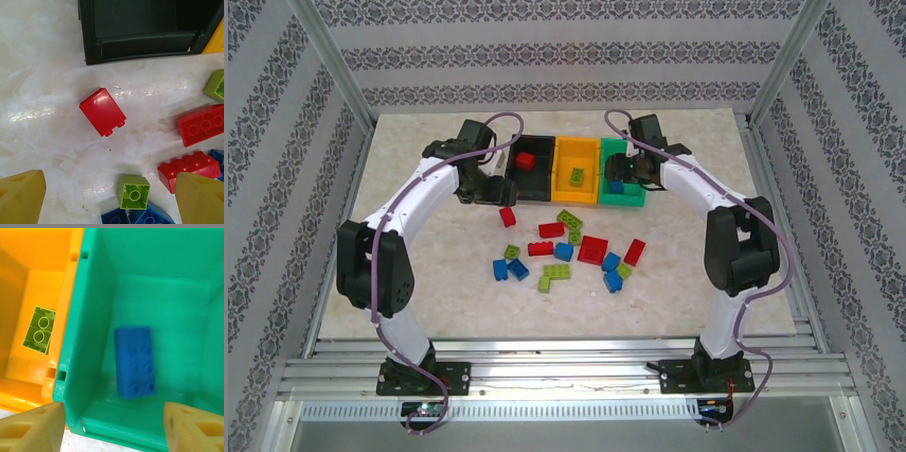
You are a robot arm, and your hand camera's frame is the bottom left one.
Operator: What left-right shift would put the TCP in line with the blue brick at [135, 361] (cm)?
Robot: Estimate: 2.0 cm to the right.
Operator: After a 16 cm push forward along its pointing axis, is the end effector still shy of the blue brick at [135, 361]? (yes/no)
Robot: no
